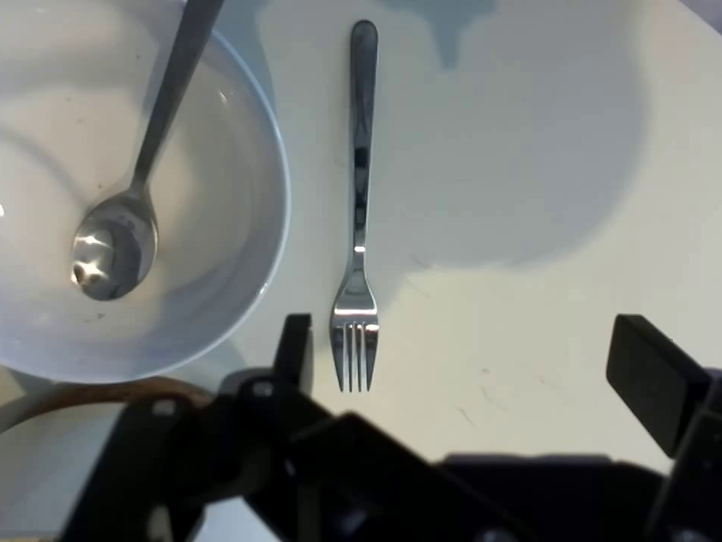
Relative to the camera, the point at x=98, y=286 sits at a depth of 265 mm.
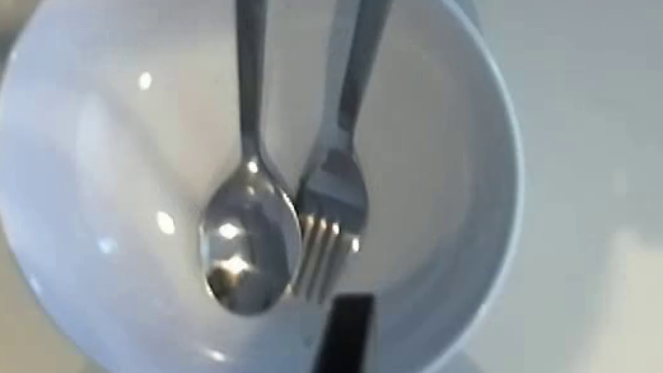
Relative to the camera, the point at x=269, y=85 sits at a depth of 351 mm.
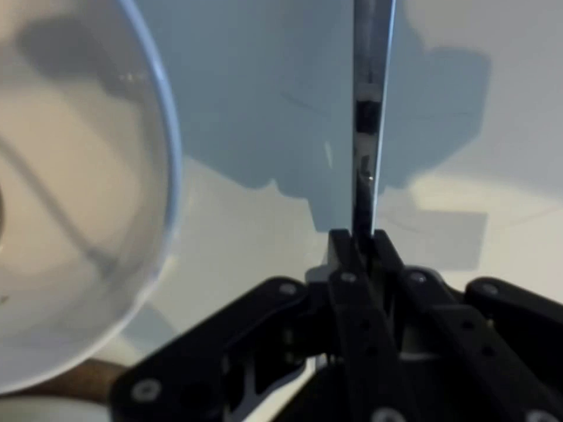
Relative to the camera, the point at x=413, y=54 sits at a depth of 162 mm.
